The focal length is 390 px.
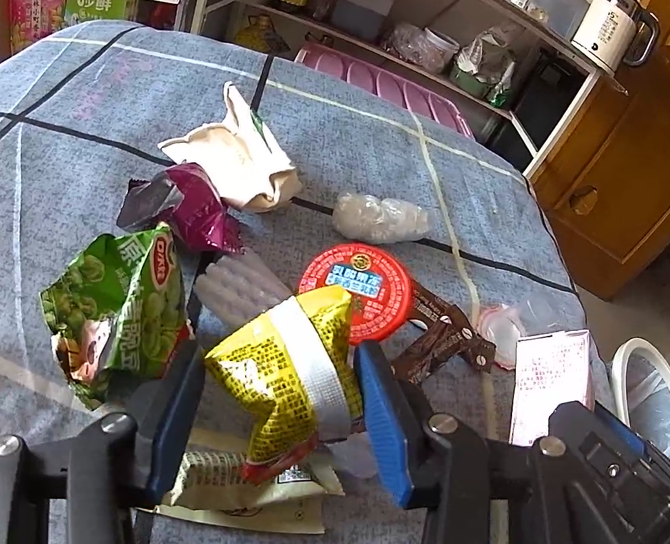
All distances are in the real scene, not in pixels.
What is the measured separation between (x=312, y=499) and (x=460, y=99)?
4.408ft

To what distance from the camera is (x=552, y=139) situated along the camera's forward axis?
0.90 metres

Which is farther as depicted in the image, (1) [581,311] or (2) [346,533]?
(1) [581,311]

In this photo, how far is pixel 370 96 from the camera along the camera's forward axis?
0.39m

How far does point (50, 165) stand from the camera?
175 millimetres

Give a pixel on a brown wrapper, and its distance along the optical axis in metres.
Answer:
(439, 339), 0.192 metres

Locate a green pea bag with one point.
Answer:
[113, 313]

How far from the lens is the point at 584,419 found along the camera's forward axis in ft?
0.39

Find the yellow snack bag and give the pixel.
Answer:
(291, 375)

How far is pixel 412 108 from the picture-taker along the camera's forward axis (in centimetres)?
94.5

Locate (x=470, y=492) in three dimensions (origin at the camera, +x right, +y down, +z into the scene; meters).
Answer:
(0.027, 0.041, 0.060)

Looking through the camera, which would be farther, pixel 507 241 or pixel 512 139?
pixel 512 139

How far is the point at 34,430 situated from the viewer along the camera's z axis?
10.4 cm

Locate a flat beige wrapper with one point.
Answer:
(245, 489)

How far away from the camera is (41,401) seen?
112 mm

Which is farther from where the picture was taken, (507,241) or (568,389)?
(507,241)

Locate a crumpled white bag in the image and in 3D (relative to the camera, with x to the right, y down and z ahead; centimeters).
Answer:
(239,156), at (-5.6, -6.9, 21.7)

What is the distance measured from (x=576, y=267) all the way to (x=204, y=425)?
1.61m

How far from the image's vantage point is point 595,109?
36.34 inches

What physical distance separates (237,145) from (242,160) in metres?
0.02

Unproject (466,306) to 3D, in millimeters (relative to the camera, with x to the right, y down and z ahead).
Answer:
(85, 22, 238)

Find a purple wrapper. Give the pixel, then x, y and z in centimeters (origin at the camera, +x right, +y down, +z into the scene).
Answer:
[188, 207], at (-6.0, -2.6, 14.9)

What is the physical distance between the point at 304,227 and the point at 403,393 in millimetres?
152
